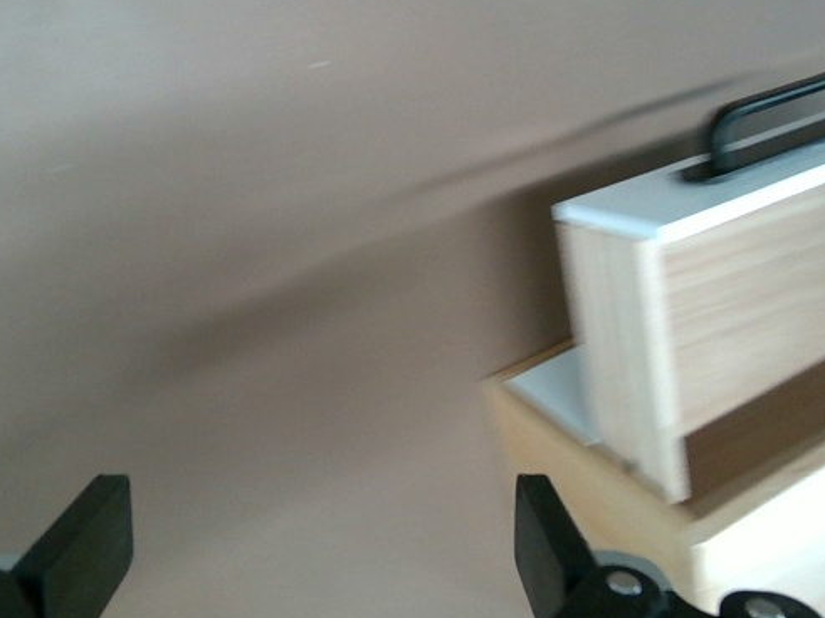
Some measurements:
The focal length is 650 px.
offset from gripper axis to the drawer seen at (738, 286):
right by 26.2 centimeters and up by 0.8 centimeters
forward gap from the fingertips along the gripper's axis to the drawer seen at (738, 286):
27.6 centimeters
